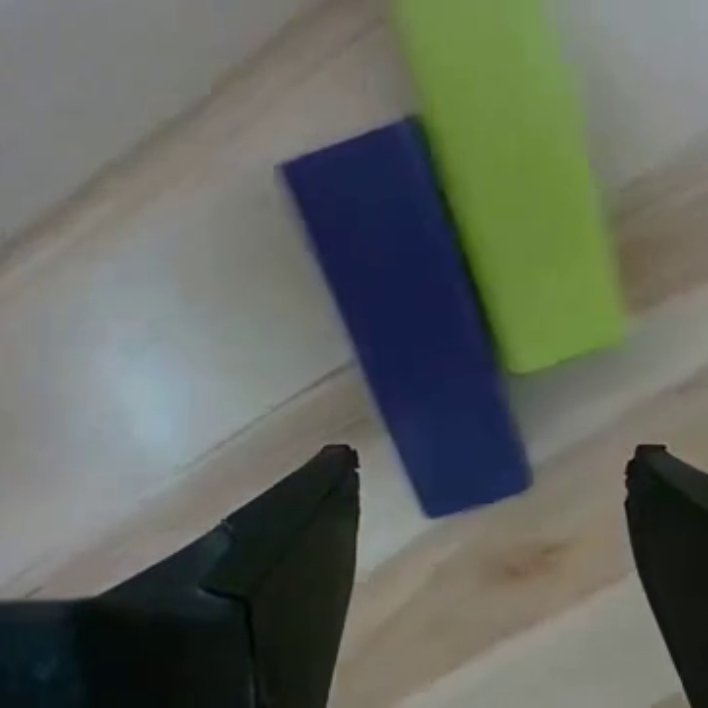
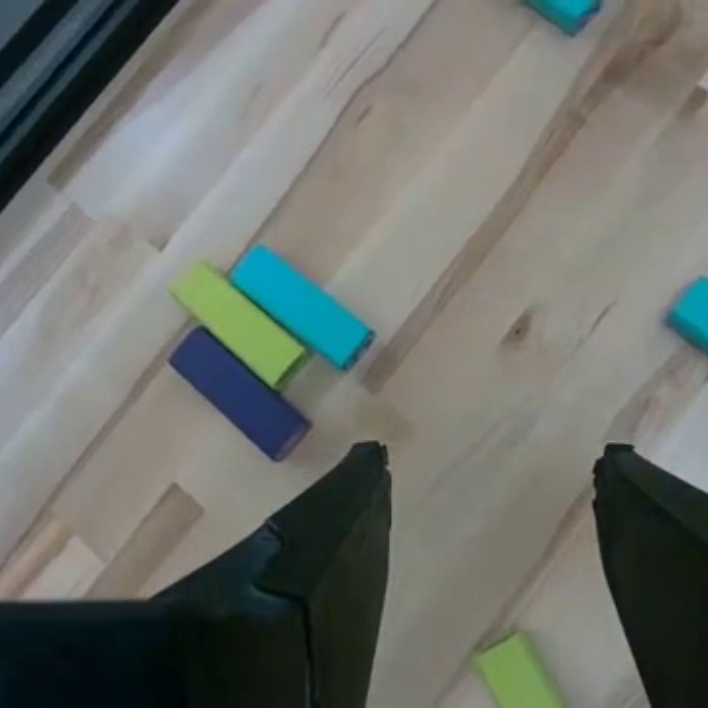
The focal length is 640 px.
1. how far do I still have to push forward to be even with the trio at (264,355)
roughly 19.4 centimeters
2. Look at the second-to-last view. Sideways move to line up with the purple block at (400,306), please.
left 1.6 centimeters
